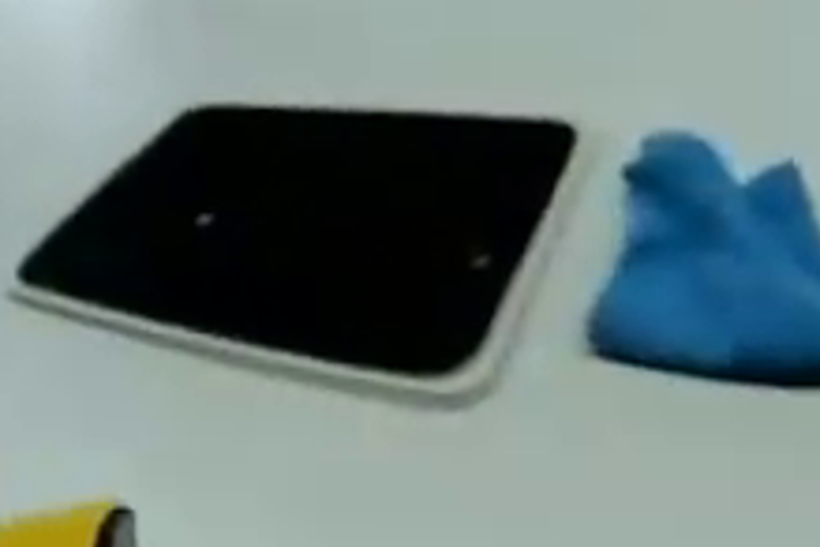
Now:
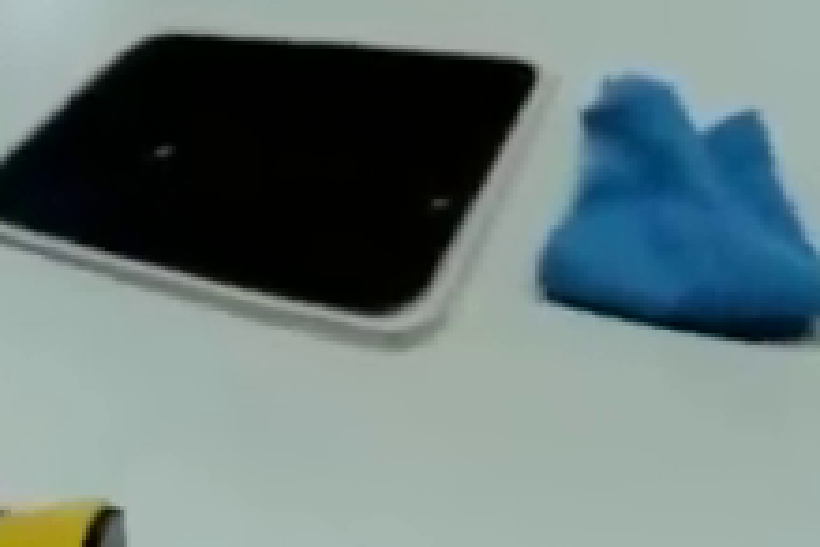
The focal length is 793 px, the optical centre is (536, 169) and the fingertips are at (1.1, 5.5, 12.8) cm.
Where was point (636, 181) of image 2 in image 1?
[679, 236]
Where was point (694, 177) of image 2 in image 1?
[736, 230]
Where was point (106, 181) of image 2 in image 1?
[154, 251]
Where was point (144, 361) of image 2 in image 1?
[200, 428]
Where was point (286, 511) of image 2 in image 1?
out of view
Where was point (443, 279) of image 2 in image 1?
[494, 340]
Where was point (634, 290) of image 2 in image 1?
[682, 343]
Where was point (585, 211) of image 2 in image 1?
[631, 268]
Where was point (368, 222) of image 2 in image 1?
[418, 286]
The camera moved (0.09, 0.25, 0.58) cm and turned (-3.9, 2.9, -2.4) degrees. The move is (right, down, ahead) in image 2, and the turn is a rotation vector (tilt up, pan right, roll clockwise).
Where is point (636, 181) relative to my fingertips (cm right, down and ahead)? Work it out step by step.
Same point in image 1: (679, 236)
Lens distortion: small
Corrected for the turn = (679, 236) rotated by (3.9, -2.9, 2.4) degrees = (636, 187)
Shift in y = 187 − 181 = 6 px, too small to triangulate
Depth ≈ 26.6 cm
Right of the camera = (x − centre x) × depth / focal length = (636 − 536) × 26.6 / 793 = 3.4 cm
Down from the camera = (y − centre y) × depth / focal length = (181 − 169) × 26.6 / 793 = 0.4 cm
Offset = (right, down, depth) − fingertips = (3.4, 0.4, 26.6) − (1.1, 5.5, 12.8) = (2.3, -5.1, 13.8) cm
Between the fingers? no
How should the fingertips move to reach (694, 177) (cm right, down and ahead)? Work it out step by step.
Same point in image 1: (736, 230)
Lens distortion: small
Corrected for the turn = (736, 230) rotated by (3.9, -2.9, 2.4) degrees = (692, 183)
Shift in y = 183 − 177 = 6 px, too small to triangulate
Depth ≈ 25.1 cm
Right of the camera = (x − centre x) × depth / focal length = (694 − 536) × 25.1 / 793 = 5.0 cm
Down from the camera = (y − centre y) × depth / focal length = (177 − 169) × 25.1 / 793 = 0.3 cm
Offset = (right, down, depth) − fingertips = (5.0, 0.3, 25.1) − (1.1, 5.5, 12.8) = (3.9, -5.2, 12.3) cm
Between the fingers? no
